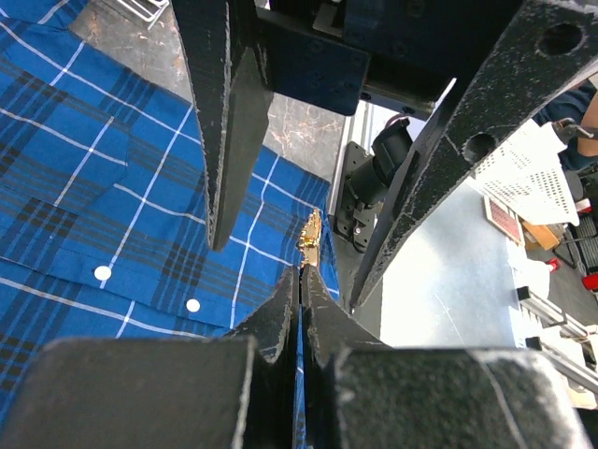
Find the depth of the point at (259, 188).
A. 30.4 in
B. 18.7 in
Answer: B. 18.7 in
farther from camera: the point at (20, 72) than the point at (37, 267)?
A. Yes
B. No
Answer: A. Yes
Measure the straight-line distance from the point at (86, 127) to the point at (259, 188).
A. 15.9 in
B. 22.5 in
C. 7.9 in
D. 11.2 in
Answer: C. 7.9 in
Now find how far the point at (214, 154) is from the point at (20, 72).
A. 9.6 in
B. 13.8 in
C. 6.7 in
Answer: B. 13.8 in
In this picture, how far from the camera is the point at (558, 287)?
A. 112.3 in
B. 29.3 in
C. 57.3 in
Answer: A. 112.3 in
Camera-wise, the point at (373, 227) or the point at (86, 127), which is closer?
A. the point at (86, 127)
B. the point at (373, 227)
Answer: A. the point at (86, 127)
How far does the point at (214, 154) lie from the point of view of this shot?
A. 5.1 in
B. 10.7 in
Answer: A. 5.1 in
